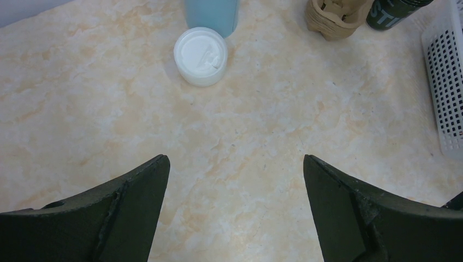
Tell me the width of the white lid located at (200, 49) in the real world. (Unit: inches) That'd be about 3.6 inches.
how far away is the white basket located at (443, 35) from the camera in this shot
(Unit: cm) The camera is 44.2 centimetres from the white basket located at (443, 35).
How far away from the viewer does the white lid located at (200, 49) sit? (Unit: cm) The white lid located at (200, 49) sits about 41.7 centimetres away.
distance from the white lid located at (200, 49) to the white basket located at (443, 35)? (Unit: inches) About 18.0 inches, straight-line.
